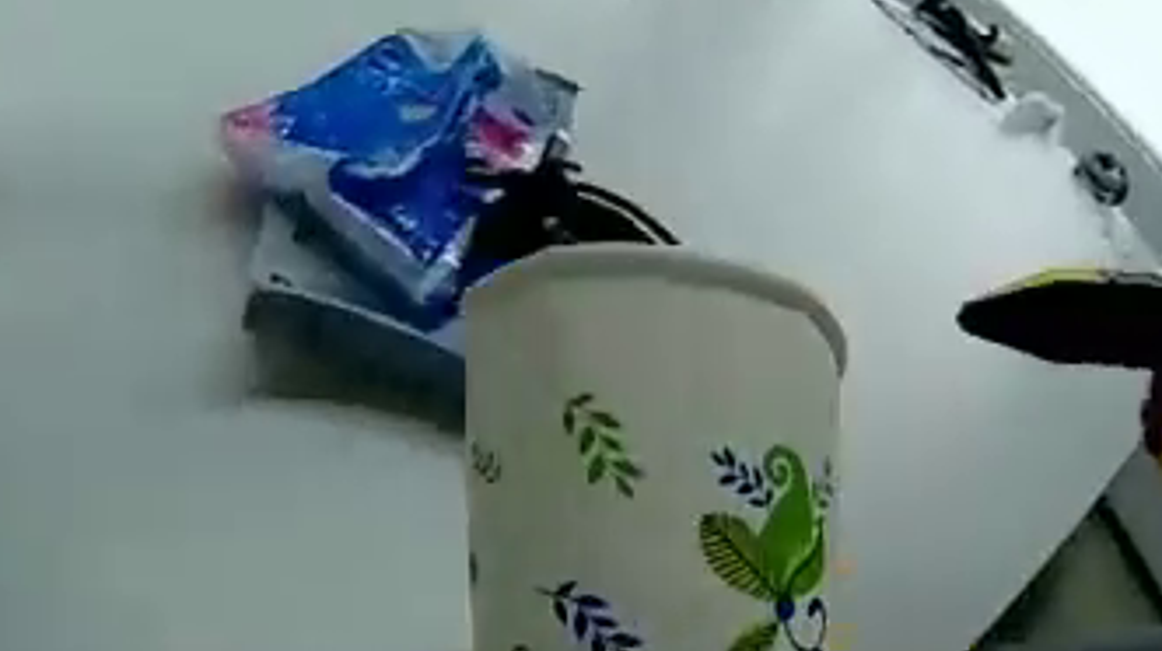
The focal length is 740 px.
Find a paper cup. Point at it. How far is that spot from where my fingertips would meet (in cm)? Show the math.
Where the fingertips would meet: pixel (642, 650), depth ≈ 12.4 cm
Paper cup: pixel (652, 386), depth ≈ 9.4 cm
Forward = object depth - fingertip depth = 9.4 - 12.4 = -3.0 cm
Right of the fingertips ≈ 0.2 cm
Down from the fingertips ≈ -4.8 cm
Total distance = √(forward² + right² + down²) = √((-3.0)² + 0.2² + (-4.8)²) = 5.7 cm
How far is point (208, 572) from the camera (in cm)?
16.3
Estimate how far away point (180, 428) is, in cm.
18.1
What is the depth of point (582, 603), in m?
0.089
